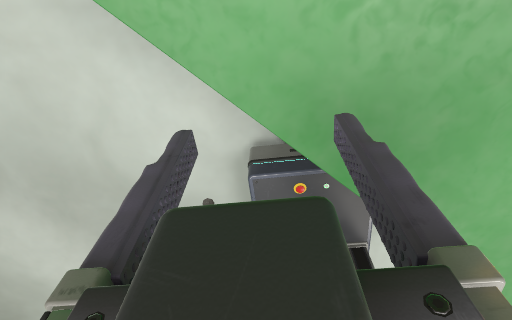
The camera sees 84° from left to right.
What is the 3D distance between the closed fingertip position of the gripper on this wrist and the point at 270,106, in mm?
213

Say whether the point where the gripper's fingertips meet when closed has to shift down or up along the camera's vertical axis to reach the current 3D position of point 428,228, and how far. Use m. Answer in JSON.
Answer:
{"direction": "down", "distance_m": 0.034}

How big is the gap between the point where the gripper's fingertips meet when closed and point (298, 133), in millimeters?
231

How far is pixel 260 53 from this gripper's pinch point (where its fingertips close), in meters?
0.204

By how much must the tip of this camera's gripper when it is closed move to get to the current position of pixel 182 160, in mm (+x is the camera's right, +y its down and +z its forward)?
(-41, 15, -26)

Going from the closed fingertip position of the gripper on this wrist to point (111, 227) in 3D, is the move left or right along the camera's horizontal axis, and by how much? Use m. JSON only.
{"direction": "left", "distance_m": 0.054}

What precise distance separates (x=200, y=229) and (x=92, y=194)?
1623 mm

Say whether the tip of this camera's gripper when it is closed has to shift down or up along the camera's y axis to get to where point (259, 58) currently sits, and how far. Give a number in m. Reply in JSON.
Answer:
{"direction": "up", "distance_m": 0.106}

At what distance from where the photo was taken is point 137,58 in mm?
1099

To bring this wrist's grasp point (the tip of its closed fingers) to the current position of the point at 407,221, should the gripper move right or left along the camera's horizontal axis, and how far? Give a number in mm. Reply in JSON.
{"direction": "right", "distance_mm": 41}

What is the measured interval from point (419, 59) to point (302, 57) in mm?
139

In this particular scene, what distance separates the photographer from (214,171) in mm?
1359

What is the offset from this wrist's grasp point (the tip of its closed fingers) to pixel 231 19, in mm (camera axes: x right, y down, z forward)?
(-32, -143, 153)

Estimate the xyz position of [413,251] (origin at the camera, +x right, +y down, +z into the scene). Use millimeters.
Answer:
(42, 25, 77)

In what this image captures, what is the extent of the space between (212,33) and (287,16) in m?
0.087

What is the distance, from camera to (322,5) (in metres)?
0.313

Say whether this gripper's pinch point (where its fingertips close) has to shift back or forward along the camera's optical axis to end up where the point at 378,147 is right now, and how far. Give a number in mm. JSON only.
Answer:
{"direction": "back", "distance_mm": 45}

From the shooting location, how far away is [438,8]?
12.30 inches

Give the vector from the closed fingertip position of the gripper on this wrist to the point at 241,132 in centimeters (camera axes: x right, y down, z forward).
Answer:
(-6.8, -10.5, 108.4)

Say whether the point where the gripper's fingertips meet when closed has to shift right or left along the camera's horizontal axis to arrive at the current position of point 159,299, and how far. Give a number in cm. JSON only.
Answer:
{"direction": "left", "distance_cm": 1.7}
